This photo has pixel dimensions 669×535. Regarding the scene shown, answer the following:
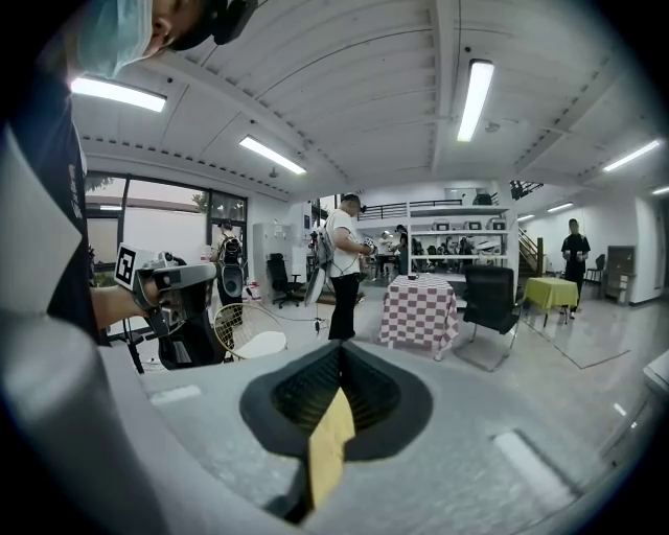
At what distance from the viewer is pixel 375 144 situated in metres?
2.316

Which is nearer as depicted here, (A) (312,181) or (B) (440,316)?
(B) (440,316)

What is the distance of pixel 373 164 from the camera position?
299.6cm

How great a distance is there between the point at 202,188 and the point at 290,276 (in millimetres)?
3054

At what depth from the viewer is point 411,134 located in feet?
6.409

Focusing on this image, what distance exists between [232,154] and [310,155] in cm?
148.5

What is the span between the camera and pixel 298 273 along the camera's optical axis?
431.3cm

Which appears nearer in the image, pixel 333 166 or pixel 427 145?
pixel 427 145

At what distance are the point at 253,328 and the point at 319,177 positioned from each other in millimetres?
3523

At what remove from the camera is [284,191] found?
433.5cm

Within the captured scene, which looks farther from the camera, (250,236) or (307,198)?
(307,198)

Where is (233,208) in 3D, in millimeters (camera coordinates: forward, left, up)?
(3439, 2588, 1383)

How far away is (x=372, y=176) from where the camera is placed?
3.469 meters

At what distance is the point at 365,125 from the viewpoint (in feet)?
6.118

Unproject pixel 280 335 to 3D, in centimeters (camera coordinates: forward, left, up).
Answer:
(118.5, 45.9, -59.1)

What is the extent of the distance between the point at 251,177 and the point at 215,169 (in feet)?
2.782

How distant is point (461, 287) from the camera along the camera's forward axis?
9.555ft

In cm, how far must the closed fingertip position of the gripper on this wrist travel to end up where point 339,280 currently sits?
149.4

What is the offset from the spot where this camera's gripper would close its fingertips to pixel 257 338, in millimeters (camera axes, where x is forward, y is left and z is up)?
(1021, 631, -547)

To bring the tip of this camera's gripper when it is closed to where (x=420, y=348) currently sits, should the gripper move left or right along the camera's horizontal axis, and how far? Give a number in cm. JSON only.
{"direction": "right", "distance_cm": 98.3}

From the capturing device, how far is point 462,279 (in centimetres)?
224.5

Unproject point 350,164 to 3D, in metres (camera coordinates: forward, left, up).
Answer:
(3.013, -0.289, 2.090)

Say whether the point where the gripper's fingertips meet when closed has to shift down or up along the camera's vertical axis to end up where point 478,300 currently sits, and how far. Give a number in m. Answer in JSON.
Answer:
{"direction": "down", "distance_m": 0.302}

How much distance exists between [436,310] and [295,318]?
7.443 ft

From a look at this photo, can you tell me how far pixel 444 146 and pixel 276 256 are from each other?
4169 millimetres

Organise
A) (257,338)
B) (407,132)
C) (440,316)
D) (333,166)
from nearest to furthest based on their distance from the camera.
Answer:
(257,338) < (440,316) < (407,132) < (333,166)

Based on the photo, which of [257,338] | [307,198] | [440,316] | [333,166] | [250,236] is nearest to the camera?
[257,338]
